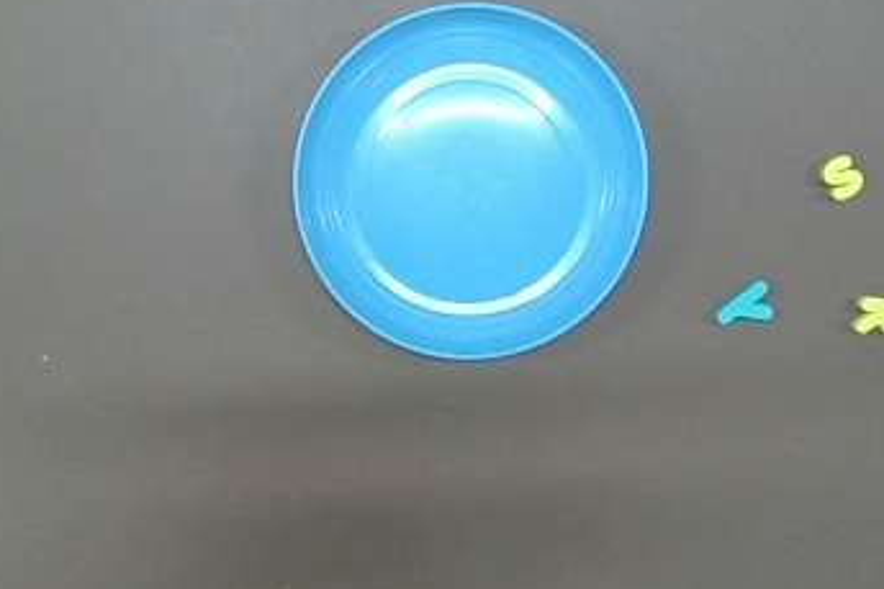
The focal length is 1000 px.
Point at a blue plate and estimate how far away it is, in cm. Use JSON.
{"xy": [471, 150], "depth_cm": 57.1}
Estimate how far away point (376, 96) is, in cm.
56.4
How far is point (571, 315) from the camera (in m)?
0.566
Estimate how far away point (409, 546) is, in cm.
60.9
